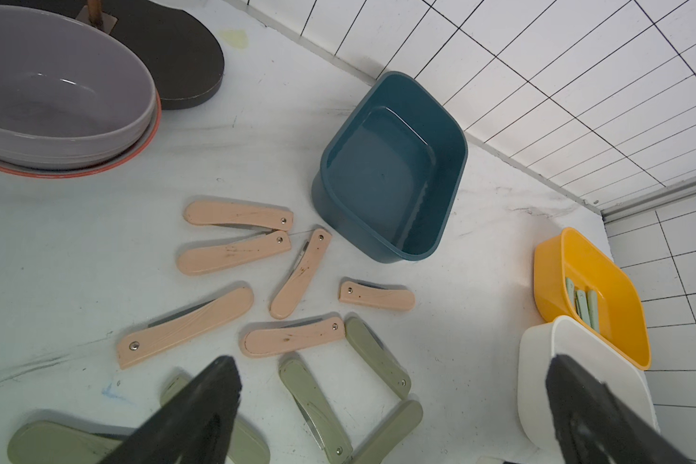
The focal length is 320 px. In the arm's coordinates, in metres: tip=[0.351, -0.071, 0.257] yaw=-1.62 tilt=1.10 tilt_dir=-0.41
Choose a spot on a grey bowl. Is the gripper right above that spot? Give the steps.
Grey bowl: pixel (26, 82)
Going straight down, the gripper lands at: (223, 379)
Error right in the image ≈ -0.183 m
Error up in the image ≈ 0.178 m
Image right, in the arm's axes = (cos(yaw), sin(yaw)) = (cos(-1.62), sin(-1.62)) = (-0.049, -0.999)
Image up, in the arm's axes = (-sin(yaw), cos(yaw)) = (0.999, -0.049)
Move = error right · image right + error up · image up = -0.183 · (-0.049, -0.999) + 0.178 · (0.999, -0.049) = (0.187, 0.174) m
New position = tip + move = (0.351, -0.071) + (0.187, 0.174) = (0.538, 0.103) m
Length of the move = √(0.187² + 0.174²) = 0.255 m
Lined up (within 0.02 m)? 0.255 ≥ 0.02, so no
